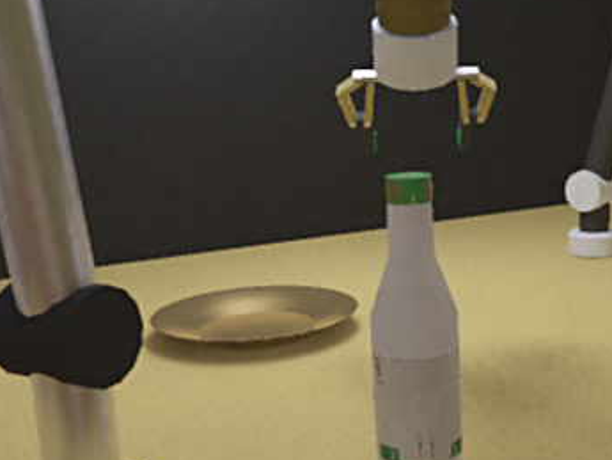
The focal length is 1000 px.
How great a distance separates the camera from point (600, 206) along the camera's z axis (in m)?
1.40

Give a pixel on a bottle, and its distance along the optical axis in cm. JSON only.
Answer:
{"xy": [415, 364], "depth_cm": 64.5}

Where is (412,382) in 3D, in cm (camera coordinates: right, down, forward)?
(7.0, 10.0, 64.7)

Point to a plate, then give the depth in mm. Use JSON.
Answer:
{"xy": [254, 315], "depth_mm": 1205}

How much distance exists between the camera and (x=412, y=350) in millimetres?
643

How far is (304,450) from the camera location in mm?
799

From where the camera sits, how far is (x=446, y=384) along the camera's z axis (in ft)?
2.14

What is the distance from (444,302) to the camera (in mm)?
649

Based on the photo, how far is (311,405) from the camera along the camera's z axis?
898mm

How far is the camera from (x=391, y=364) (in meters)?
0.65

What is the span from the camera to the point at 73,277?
634mm
